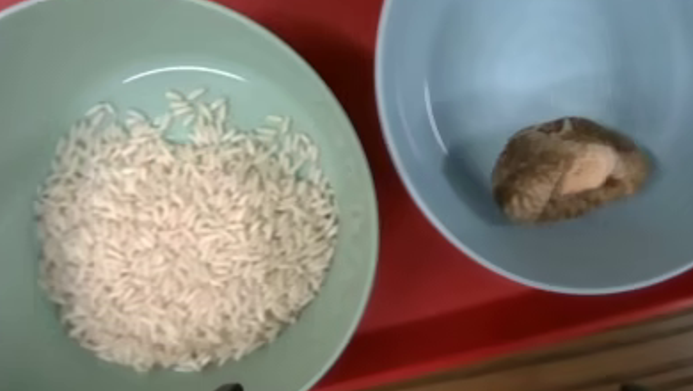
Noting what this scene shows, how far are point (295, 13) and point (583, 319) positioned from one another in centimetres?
13.8

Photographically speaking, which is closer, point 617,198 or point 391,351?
point 617,198

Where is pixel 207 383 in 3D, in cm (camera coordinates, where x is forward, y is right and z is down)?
(18.5, -4.2, 5.8)

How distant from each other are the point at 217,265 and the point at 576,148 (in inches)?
4.46

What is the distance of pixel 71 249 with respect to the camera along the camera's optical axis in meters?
0.190

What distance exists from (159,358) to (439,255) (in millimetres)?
95

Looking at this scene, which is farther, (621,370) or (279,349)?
(621,370)

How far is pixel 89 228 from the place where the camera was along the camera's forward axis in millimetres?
190

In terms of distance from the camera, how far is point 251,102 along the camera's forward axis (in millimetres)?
190

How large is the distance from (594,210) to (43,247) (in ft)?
0.569

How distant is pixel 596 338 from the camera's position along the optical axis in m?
0.205

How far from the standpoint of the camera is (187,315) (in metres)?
0.184

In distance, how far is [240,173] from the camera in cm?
18.9

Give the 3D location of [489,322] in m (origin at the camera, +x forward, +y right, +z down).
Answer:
(0.194, 0.050, 0.044)

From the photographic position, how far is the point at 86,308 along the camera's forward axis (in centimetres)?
18.7

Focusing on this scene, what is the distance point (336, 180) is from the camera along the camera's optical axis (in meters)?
0.188

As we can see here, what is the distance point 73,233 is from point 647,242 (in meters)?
0.175

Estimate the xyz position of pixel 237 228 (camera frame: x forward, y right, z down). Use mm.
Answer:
(185, -33, 10)

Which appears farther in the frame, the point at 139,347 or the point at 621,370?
the point at 621,370

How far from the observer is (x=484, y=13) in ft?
0.603

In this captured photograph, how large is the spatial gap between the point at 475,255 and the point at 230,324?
3.26 inches
